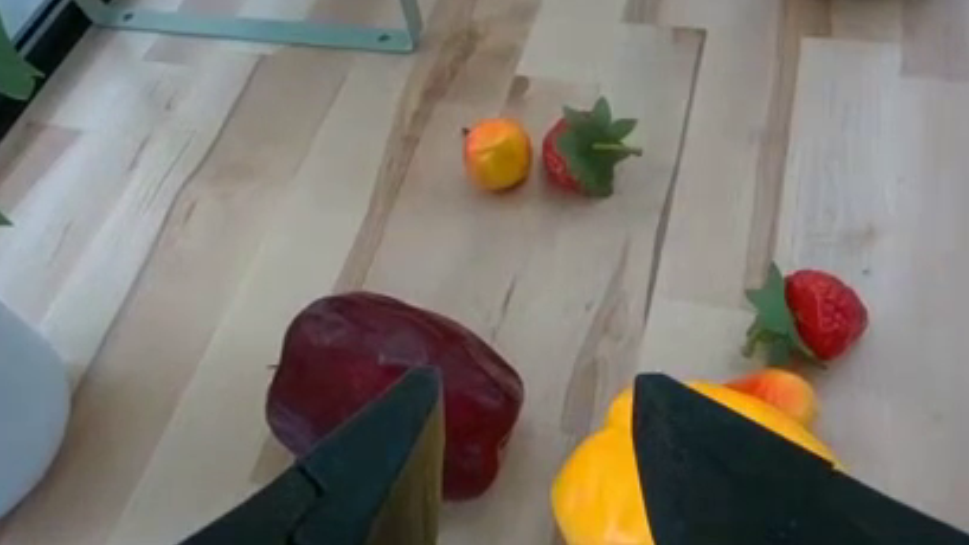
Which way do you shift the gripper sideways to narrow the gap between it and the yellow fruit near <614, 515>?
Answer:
right
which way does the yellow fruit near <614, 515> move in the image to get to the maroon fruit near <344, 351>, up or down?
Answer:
up
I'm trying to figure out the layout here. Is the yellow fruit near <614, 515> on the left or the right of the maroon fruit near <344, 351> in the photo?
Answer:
right
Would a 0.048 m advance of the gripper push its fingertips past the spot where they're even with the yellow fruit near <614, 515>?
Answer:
no
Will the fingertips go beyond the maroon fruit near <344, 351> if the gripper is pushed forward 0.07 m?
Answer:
no
